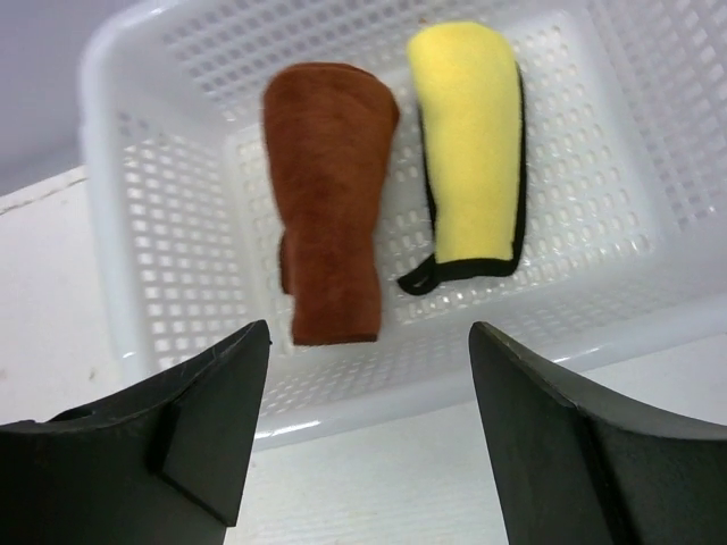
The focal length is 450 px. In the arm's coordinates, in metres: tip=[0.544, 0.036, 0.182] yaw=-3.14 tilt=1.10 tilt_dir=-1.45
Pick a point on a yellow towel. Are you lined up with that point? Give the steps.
Yellow towel: at (471, 137)
Spot straight below the gripper: (416, 350)
Gap right in the image ≈ 0.038 m
Gap up in the image ≈ 0.122 m
Image right, in the arm's axes = (cos(yaw), sin(yaw)) = (cos(-3.14), sin(-3.14)) = (-1.000, -0.002)
Image up, in the arm's axes = (-sin(yaw), cos(yaw)) = (0.002, -1.000)
Move = gap right · image right + gap up · image up = 0.038 · (-1.000, -0.002) + 0.122 · (0.002, -1.000) = (-0.038, -0.122) m
Target = tip + move = (0.544, 0.036) + (-0.038, -0.122) = (0.506, -0.086) m
Distance to move = √((-0.038)² + (-0.122)²) = 0.128 m
Lined up (within 0.02 m)? 0.128 ≥ 0.02, so no
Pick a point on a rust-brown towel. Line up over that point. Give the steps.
Rust-brown towel: at (329, 192)
Spot straight below the gripper: (416, 350)
Gap right in the image ≈ -0.045 m
Gap up in the image ≈ 0.090 m
Image right, in the arm's axes = (cos(yaw), sin(yaw)) = (cos(-3.14), sin(-3.14)) = (-1.000, -0.002)
Image up, in the arm's axes = (-sin(yaw), cos(yaw)) = (0.002, -1.000)
Move = gap right · image right + gap up · image up = -0.045 · (-1.000, -0.002) + 0.090 · (0.002, -1.000) = (0.045, -0.090) m
Target = tip + move = (0.544, 0.036) + (0.045, -0.090) = (0.589, -0.054) m
Distance to move = √(0.045² + (-0.090)²) = 0.101 m
Lined up to begin with (within 0.02 m)? 0.101 ≥ 0.02, so no
